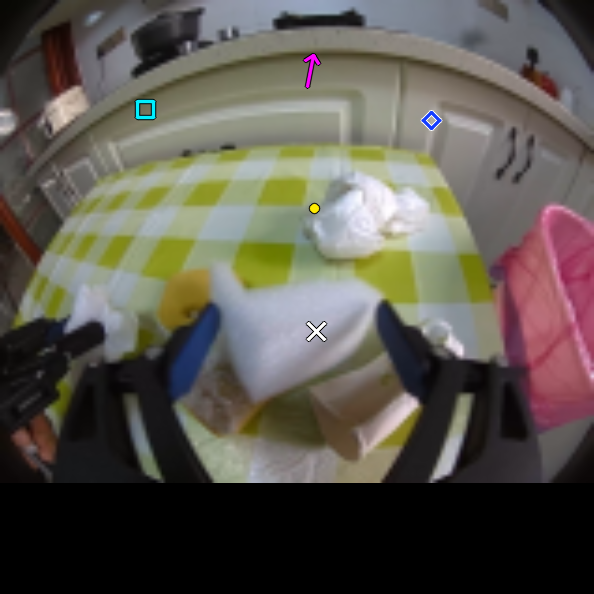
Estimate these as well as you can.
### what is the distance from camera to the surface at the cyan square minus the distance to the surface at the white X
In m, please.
0.235m more distance.

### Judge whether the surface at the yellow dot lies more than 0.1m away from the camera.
yes

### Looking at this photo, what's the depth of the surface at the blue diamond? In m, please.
That's 0.309m.

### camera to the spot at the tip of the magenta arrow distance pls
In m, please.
Approximately 0.258m.

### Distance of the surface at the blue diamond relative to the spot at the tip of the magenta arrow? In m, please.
0.227m or so.

